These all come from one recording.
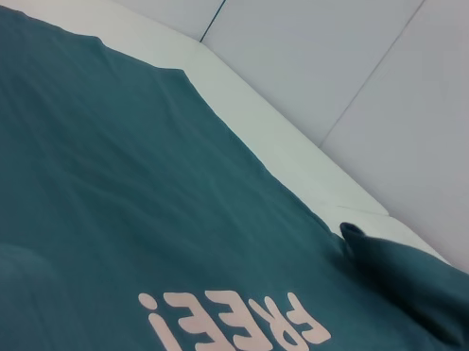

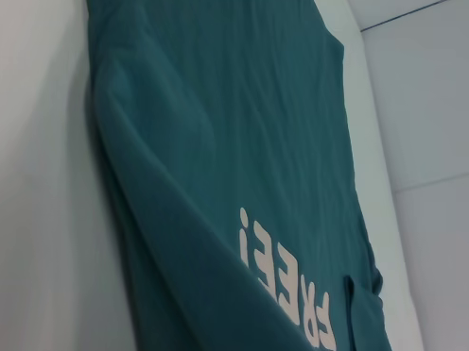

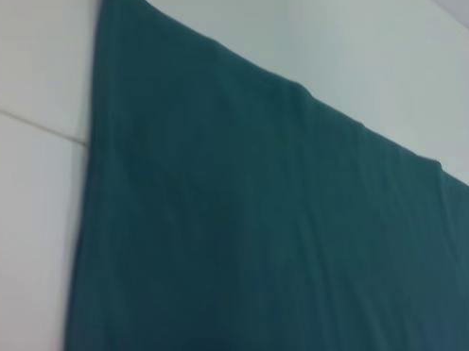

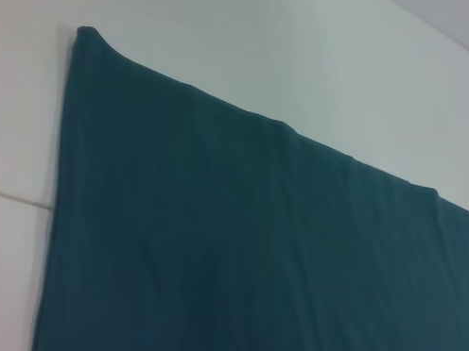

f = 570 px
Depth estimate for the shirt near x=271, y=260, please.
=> The depth is 37 centimetres.
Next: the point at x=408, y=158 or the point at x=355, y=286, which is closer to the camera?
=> It looks like the point at x=355, y=286 is nearer.
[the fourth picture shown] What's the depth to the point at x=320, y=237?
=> The camera is 42 centimetres from the point at x=320, y=237.
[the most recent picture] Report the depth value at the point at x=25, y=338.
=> Around 25 centimetres.
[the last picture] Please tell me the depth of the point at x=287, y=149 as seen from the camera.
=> That's 46 centimetres.
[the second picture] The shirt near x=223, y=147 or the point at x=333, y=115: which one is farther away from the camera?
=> the point at x=333, y=115
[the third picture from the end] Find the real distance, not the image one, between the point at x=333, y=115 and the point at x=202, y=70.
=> It comes to 37 centimetres.
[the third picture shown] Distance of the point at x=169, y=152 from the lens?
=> Looks like 34 centimetres.
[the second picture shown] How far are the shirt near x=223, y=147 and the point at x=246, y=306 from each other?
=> Looks like 15 centimetres.
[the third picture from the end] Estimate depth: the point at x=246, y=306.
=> Its depth is about 23 centimetres.
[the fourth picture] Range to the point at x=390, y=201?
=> 51 centimetres from the camera.
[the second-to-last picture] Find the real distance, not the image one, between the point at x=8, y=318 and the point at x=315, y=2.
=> I'd say 49 centimetres.
